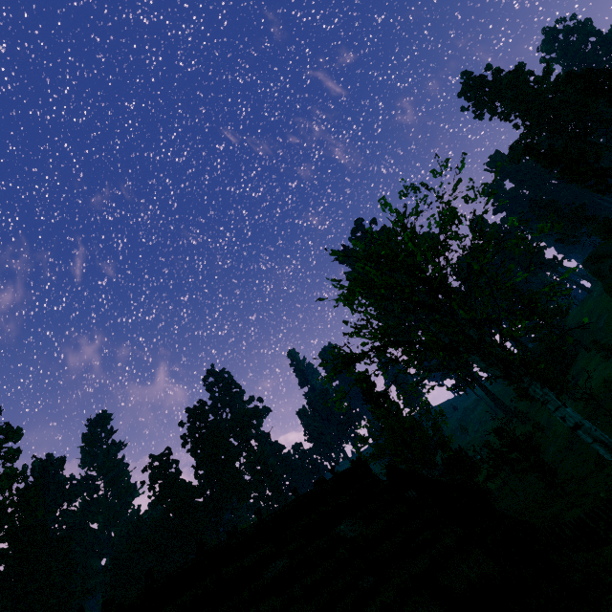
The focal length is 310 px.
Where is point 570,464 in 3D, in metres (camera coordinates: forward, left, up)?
(29.75, -25.71, -15.39)

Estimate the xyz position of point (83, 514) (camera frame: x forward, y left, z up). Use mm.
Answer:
(77250, 56127, -52747)

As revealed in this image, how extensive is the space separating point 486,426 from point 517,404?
36.5ft

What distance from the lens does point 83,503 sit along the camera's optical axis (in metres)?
76.0

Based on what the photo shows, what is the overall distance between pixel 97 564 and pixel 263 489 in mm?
43776

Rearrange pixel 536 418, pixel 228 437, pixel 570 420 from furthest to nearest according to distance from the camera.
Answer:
pixel 228 437 → pixel 536 418 → pixel 570 420

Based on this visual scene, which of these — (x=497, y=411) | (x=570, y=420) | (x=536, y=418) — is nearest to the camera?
(x=570, y=420)

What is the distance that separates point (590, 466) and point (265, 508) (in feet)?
214

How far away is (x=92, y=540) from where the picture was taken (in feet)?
239

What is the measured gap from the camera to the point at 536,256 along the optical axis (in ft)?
245

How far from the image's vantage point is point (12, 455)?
4825 cm

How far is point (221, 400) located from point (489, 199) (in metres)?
77.3

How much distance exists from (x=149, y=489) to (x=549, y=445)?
69.2 meters

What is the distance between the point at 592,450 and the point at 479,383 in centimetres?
3911

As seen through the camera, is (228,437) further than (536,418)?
Yes

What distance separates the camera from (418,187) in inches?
506

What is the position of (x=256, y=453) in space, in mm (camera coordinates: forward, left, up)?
(66250, 10662, -31986)

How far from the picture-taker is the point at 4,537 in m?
47.2

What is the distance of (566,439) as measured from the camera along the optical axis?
115 ft

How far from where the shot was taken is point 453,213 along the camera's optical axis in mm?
10672

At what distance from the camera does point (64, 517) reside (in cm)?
7875
